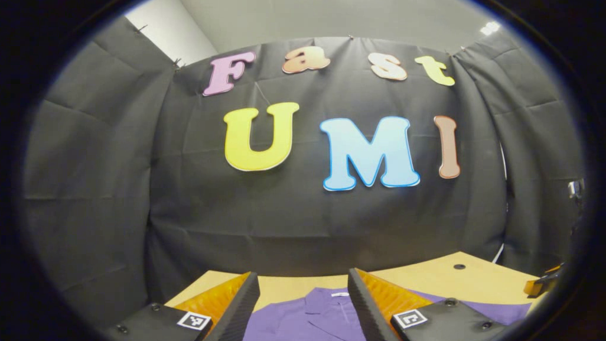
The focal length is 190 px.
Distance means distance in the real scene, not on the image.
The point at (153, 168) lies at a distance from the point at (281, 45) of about 120.2 cm.
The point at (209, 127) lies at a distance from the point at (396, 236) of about 107.4 cm.
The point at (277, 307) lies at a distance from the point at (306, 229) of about 37.5 cm.
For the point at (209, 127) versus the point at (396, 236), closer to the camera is the point at (396, 236).
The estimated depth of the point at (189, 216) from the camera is 80.7 cm.
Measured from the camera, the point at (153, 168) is 89.5 cm away.
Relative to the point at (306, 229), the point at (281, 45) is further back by 27.5 cm.
